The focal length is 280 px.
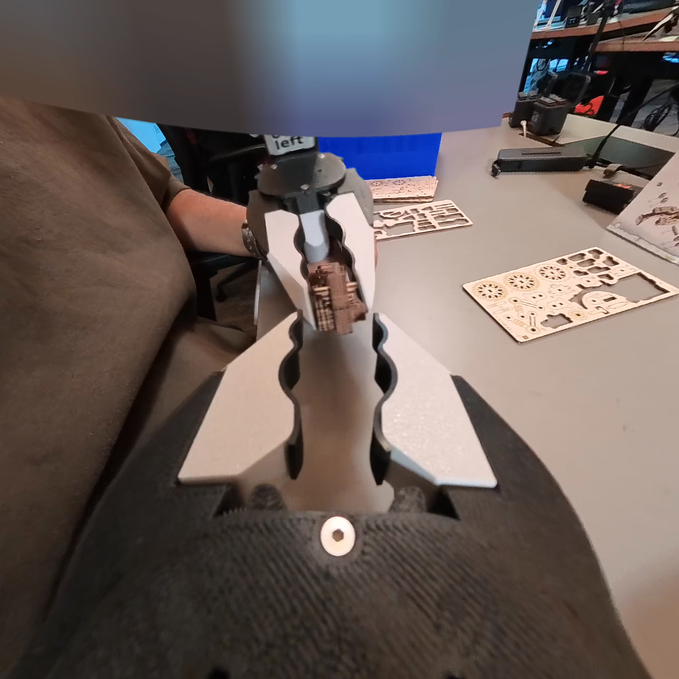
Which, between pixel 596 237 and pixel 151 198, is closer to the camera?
pixel 151 198

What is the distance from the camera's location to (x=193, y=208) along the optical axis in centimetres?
35.6

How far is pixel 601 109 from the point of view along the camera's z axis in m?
1.882

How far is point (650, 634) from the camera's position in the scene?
0.128 meters

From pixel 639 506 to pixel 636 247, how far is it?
30.0cm

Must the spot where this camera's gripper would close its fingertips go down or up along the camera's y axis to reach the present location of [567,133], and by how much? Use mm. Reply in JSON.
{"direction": "up", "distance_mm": 429}

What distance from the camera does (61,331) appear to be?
140mm

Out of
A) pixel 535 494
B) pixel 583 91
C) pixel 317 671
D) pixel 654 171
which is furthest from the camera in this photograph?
pixel 583 91

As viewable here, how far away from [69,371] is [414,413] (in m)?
0.161

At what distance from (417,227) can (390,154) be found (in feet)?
0.654

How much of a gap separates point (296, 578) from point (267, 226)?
0.208 m

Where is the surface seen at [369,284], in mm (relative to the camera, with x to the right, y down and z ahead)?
(19, -35, 179)

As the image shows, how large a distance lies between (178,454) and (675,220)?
0.468 meters

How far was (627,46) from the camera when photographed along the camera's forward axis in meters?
1.424

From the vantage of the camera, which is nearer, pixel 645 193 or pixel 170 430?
pixel 170 430

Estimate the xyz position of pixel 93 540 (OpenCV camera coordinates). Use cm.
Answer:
(-4.5, 3.7, 5.2)

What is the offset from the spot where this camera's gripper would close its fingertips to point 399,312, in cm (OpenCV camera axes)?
(6.2, -1.4, 14.3)

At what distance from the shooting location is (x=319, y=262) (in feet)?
0.842

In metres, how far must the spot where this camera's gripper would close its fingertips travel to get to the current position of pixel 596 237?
0.373

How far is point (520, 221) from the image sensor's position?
1.273 ft

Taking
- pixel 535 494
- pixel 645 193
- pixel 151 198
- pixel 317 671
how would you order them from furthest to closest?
pixel 645 193
pixel 151 198
pixel 535 494
pixel 317 671

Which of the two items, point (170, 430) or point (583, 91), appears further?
point (583, 91)

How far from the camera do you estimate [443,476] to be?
6.3 cm

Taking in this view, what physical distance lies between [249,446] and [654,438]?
0.834 feet

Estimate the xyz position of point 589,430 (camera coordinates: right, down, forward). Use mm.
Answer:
(168, 61, 191)

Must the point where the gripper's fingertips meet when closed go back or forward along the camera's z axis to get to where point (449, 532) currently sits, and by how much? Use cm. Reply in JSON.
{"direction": "back", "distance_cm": 10.2}

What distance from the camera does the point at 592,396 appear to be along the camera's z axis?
20.7 cm
